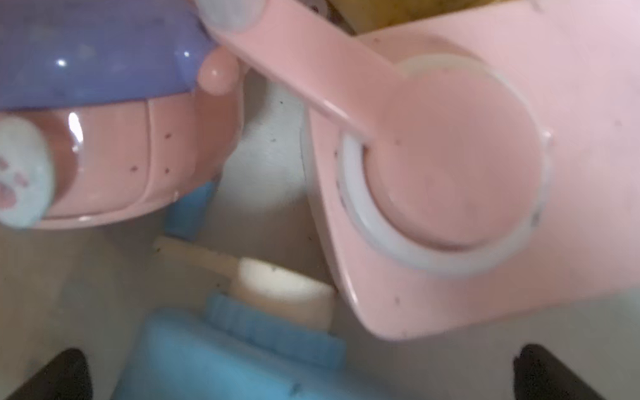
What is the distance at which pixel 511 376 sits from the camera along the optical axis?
0.139 m

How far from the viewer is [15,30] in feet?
0.208

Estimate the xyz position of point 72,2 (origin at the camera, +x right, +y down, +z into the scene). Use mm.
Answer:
(-41, -31, 65)

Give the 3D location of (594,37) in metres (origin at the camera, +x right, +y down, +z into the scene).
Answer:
(0.053, -0.030, 0.081)

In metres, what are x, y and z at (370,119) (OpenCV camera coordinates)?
(0.008, -0.013, 0.072)

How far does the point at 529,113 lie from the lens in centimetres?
7.3

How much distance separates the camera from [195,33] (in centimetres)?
7.2

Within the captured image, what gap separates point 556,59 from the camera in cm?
8.1

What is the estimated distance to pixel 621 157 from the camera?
0.081 metres

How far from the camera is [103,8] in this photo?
0.066m

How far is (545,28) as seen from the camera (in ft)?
0.266

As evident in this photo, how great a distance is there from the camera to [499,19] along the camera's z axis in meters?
0.081
